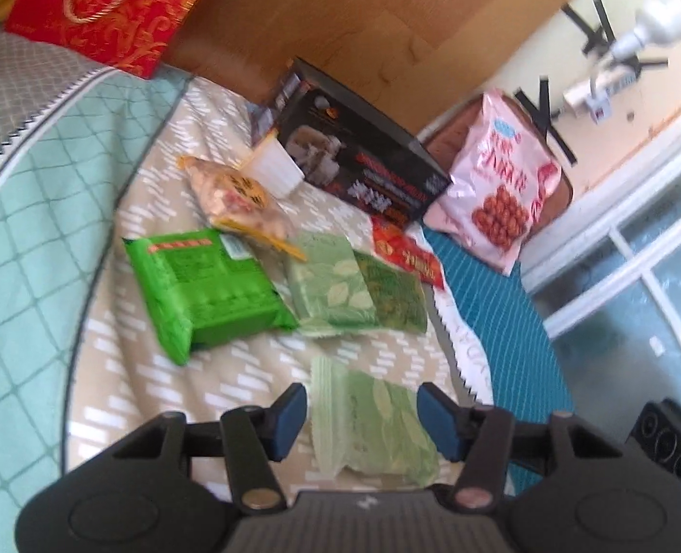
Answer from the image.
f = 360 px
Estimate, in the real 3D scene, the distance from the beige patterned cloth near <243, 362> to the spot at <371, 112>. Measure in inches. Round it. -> 14
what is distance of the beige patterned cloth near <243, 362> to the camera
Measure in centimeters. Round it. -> 17
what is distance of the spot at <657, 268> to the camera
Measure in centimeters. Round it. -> 48
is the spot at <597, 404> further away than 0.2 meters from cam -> yes
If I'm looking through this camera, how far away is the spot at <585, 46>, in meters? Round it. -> 0.39
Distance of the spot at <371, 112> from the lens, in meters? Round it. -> 0.40
